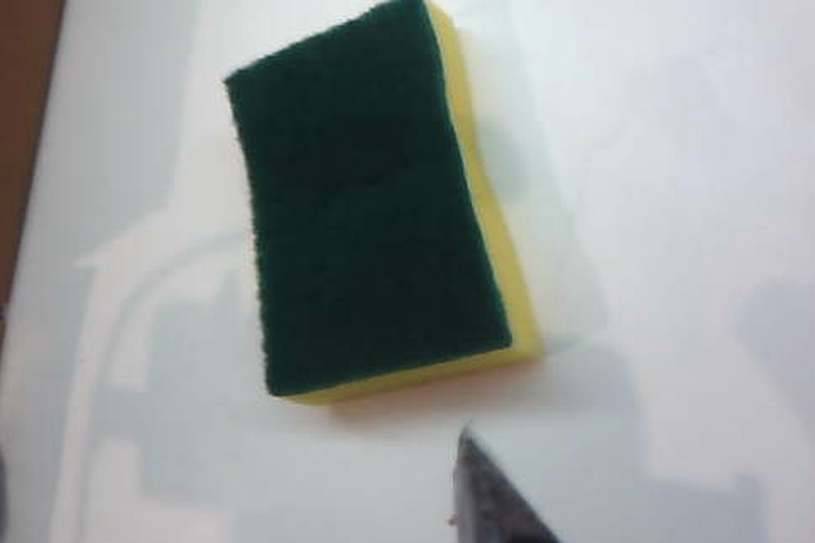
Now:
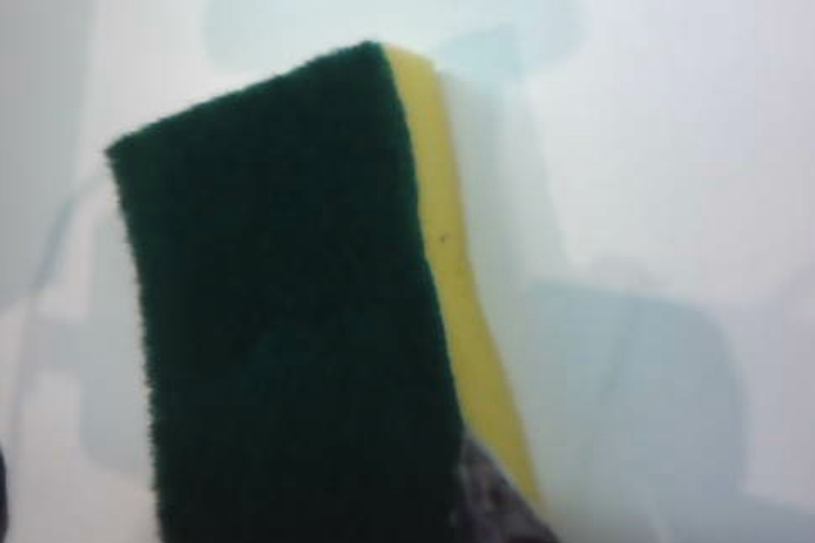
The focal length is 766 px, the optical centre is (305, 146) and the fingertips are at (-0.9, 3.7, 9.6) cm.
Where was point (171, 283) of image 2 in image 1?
[272, 163]
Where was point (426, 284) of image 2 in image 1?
[453, 146]
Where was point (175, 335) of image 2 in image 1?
[273, 198]
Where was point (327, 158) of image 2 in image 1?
[384, 67]
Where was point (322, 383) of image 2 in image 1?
[380, 215]
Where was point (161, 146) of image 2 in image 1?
[266, 72]
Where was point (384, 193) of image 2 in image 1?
[423, 85]
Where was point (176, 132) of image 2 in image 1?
[276, 62]
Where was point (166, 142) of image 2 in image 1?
[269, 69]
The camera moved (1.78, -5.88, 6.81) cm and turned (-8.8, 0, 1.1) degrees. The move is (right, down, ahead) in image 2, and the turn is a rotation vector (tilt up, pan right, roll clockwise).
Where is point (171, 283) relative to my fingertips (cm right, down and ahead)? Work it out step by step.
In image 1: (272, 163)
Lens distortion: small
With the camera's turn undone = (272, 163) rotated by (8.8, 0, -1.1) degrees = (271, 45)
Shift in y = 45 - 283 = -238 px
Pixels from centre = 45 - 146 = -101 px
Depth = (focal length * move down - pixels from centre * move ahead) / shift = (766 * (-5.88) - (-101) * 6.81) / (-238) = (-4504.08 - (-687.81)) / (-238) = -3816.27 / (-238) = 16.0 cm
Right of the camera = (x - centre x) * depth / focal length = (171 - 305) * 16.0 / 766 = -2.8 cm
Down from the camera = (y - centre y) * depth / focal length = (283 - 146) * 16.0 / 766 = 2.9 cm
Offset = (right, down, depth) - fingertips = (-2.8, 2.9, 16.0) - (-0.9, 3.7, 9.6) = (-1.9, -0.8, 6.4) cm
Is that point where the fingertips would close? no
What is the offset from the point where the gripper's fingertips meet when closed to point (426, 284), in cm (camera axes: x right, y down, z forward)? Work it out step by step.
In image 1: (453, 146)
Lens distortion: small
With the camera's turn undone = (453, 146) rotated by (8.8, 0, -1.1) degrees = (454, 25)
Shift in y = 25 - 284 = -259 px
Pixels from centre = 25 - 146 = -121 px
Depth = (focal length * move down - pixels from centre * move ahead) / shift = (766 * (-5.88) - (-121) * 6.81) / (-259) = (-4504.08 - (-824.01)) / (-259) = -3680.07 / (-259) = 14.2 cm
Right of the camera = (x - centre x) * depth / focal length = (426 - 305) * 14.2 / 766 = 2.2 cm
Down from the camera = (y - centre y) * depth / focal length = (284 - 146) * 14.2 / 766 = 2.6 cm
Offset = (right, down, depth) - fingertips = (2.2, 2.6, 14.2) - (-0.9, 3.7, 9.6) = (3.1, -1.1, 4.6) cm
Is that point where the fingertips would close? no
